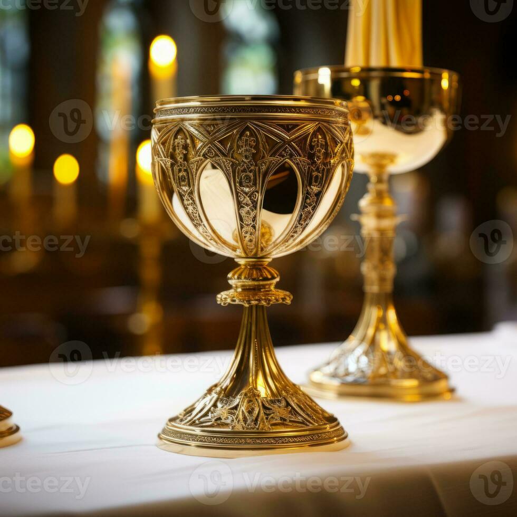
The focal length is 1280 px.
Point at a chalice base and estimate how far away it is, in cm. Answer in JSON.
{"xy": [253, 408], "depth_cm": 72.5}
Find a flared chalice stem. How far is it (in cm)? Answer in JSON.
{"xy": [378, 316], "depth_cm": 92.7}
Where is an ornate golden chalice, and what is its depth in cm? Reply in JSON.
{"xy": [251, 232], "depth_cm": 72.4}
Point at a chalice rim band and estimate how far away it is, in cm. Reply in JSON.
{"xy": [252, 104], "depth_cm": 69.9}
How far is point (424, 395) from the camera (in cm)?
87.6
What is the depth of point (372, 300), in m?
0.934
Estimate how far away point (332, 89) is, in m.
0.892
